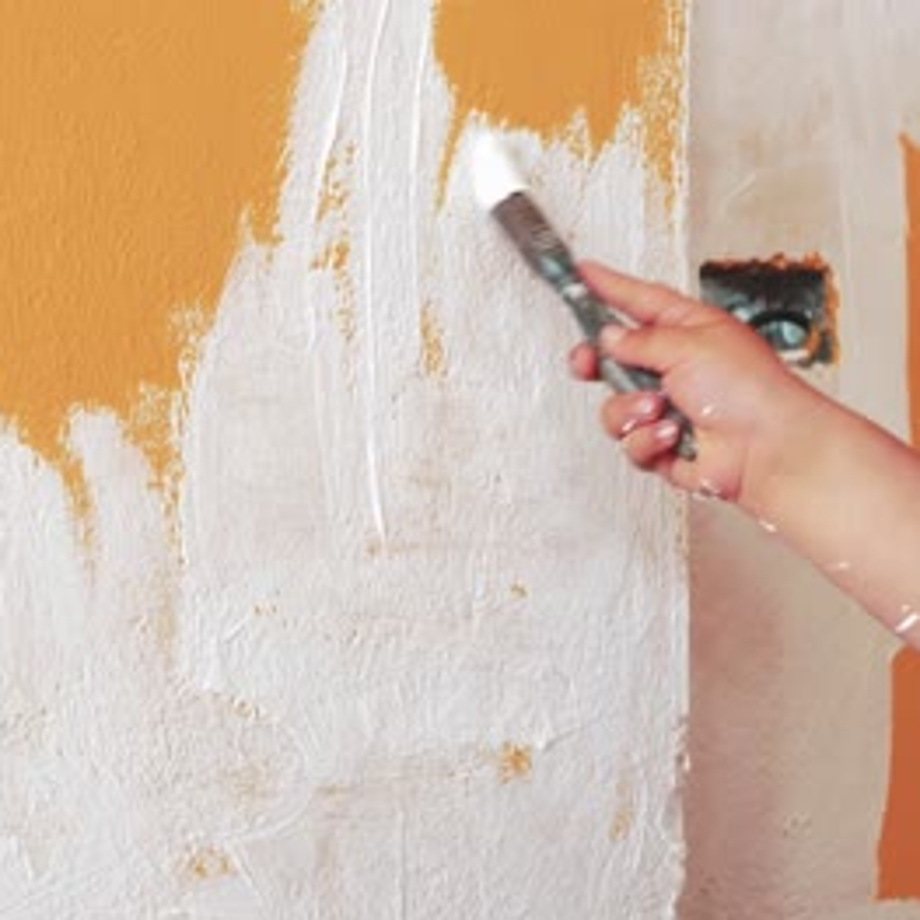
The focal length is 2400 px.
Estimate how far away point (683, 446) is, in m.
1.09
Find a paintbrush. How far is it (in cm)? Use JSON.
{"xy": [561, 271], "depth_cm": 108.4}
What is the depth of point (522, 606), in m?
1.13
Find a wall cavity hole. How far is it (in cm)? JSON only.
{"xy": [778, 302], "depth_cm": 122.2}
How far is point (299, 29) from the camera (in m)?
1.07
